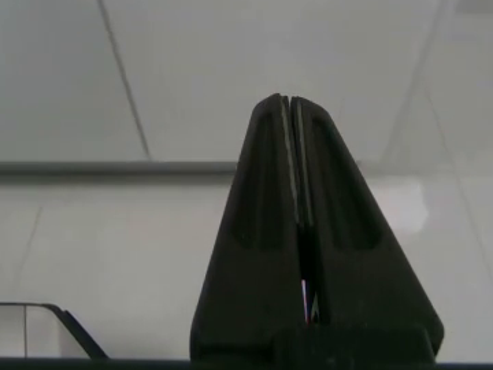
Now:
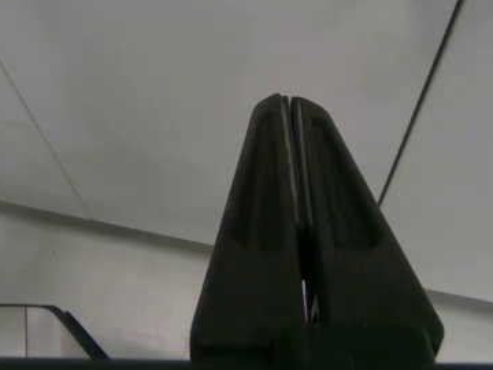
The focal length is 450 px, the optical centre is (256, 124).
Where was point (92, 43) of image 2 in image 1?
out of view
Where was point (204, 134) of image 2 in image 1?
out of view
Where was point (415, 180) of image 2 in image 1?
[146, 53]
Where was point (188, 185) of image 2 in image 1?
out of view
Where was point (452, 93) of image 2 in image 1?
out of view
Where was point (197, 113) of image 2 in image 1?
out of view
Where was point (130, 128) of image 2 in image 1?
out of view
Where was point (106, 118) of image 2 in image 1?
out of view
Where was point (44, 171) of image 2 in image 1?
out of view
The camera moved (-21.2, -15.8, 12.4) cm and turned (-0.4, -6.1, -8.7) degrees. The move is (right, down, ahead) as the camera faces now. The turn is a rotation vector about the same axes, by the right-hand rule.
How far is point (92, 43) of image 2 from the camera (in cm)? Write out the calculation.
In image 1: out of view, so can't triangulate
Estimated depth ≈ 37.1 cm
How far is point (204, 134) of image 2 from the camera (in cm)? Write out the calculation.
In image 1: out of view, so can't triangulate
Estimated depth ≈ 43.6 cm
